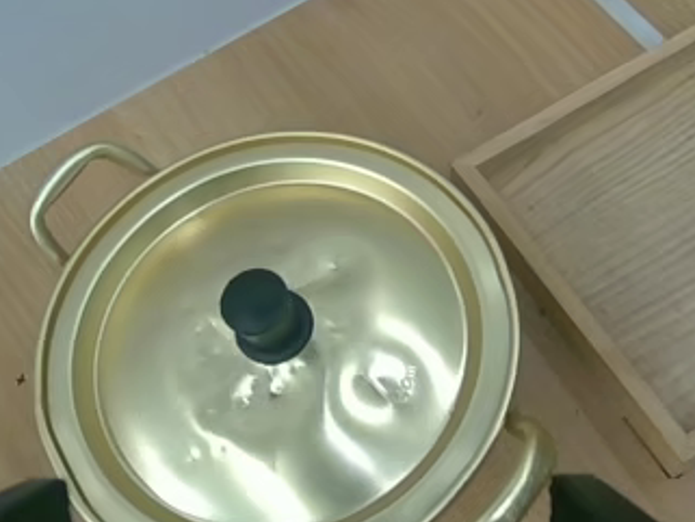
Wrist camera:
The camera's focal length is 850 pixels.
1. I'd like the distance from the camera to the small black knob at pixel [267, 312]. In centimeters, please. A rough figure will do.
27 centimetres
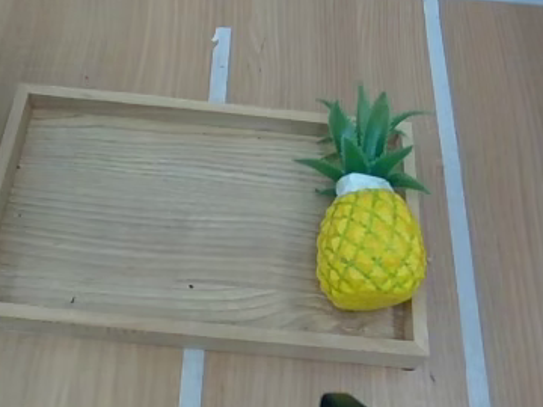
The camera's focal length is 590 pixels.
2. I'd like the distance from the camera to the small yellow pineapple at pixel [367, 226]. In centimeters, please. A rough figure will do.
31 centimetres
